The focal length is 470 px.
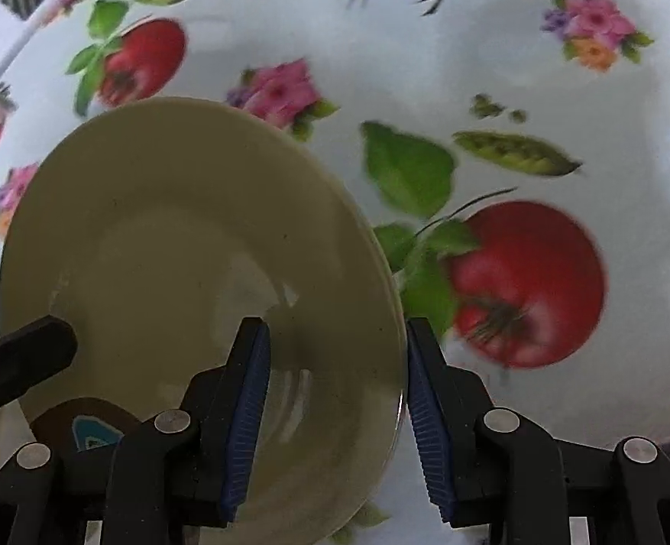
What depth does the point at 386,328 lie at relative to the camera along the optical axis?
114mm

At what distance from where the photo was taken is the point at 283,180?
4.98 inches

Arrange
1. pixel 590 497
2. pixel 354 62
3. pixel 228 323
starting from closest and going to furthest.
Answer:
pixel 590 497
pixel 228 323
pixel 354 62

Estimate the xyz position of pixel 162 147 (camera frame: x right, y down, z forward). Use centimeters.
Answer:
(-5.4, -3.8, 13.6)

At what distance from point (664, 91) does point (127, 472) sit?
248 mm

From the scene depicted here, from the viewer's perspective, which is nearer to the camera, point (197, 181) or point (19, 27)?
point (197, 181)

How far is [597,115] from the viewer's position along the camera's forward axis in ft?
0.589

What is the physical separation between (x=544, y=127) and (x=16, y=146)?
325 mm

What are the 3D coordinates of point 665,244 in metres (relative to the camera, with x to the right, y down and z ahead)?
(0.138, -0.007, 0.162)

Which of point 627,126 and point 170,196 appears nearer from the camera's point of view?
point 170,196

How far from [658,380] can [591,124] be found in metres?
0.114

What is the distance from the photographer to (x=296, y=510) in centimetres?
11.4

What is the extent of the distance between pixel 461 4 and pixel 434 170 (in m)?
0.097

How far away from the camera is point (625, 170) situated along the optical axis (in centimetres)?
17.2

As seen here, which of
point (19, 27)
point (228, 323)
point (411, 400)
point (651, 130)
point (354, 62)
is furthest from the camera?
point (19, 27)

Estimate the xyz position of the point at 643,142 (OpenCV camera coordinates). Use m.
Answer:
(0.139, -0.053, 0.172)

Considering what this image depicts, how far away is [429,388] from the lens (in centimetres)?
9.4

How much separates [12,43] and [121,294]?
33.2 centimetres

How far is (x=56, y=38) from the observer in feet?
0.912

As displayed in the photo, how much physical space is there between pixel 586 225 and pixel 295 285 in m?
0.124

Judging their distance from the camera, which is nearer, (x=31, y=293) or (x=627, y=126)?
(x=31, y=293)

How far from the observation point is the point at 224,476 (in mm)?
73

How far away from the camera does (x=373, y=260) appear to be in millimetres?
117
